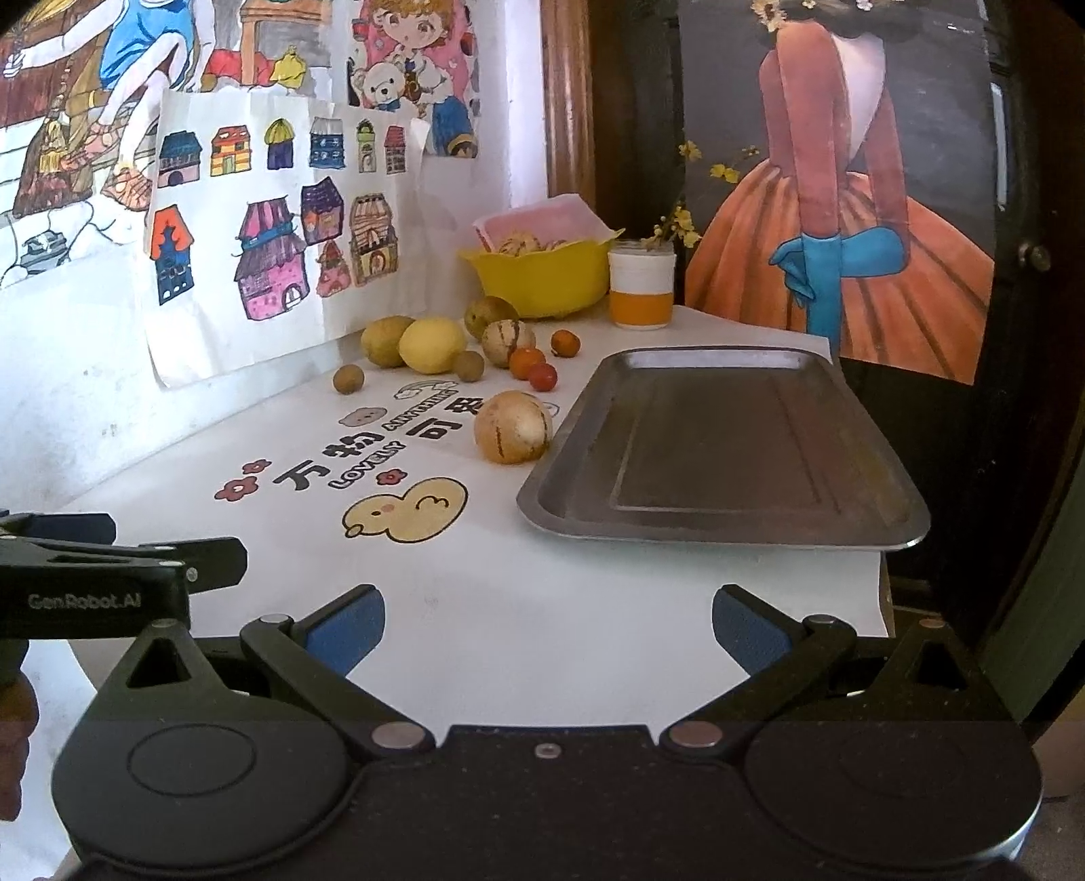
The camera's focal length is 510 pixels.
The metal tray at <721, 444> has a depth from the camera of 31 cm.
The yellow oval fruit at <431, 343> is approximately 6 cm in width.
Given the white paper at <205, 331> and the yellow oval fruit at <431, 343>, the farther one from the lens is the yellow oval fruit.
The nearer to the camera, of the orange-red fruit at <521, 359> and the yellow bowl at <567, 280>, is the orange-red fruit.
